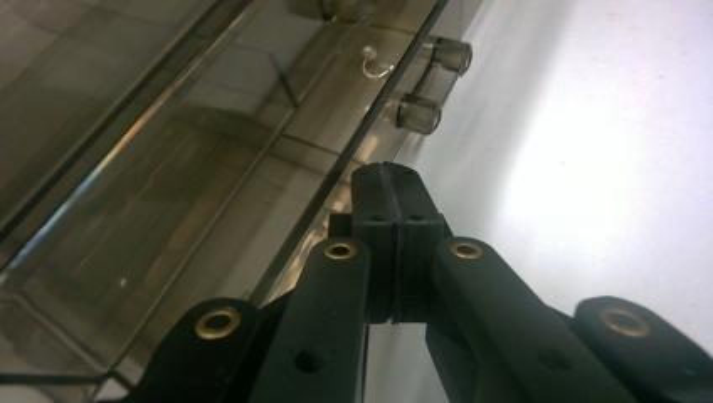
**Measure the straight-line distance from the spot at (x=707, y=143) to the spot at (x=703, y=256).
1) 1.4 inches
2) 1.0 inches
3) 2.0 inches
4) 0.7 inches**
1) 1.4 inches

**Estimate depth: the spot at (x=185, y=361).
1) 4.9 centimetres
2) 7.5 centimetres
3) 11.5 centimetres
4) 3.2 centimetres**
1) 4.9 centimetres

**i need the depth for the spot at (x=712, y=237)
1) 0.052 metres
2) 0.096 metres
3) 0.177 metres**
2) 0.096 metres

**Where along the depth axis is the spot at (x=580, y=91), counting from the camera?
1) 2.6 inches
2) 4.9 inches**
2) 4.9 inches

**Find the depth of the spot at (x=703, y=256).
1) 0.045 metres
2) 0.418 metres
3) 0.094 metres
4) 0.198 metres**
3) 0.094 metres

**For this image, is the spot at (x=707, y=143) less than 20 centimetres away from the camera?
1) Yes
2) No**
1) Yes

